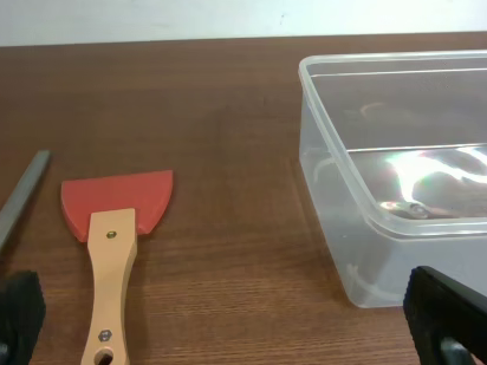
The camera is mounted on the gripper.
(1) Estimate the straight-line distance from the gripper tips to the point at (114, 259). [cm]
Solution: about 19.0 cm
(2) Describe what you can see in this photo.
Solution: A dark brown wooden surface holds a clear plastic container on the right and a tool with a red head and a light-coloured handle on the left. Part of a grey object shows at the left edge, and dark gripper fingers appear at the lower left and lower right. A pale strip runs along the top of the view.
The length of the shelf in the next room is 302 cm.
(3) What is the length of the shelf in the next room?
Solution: The shelf in the next room is 302 cm long.
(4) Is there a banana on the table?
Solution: No, there is no banana on the table.
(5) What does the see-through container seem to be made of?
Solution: It seems to be made of clear plastic.
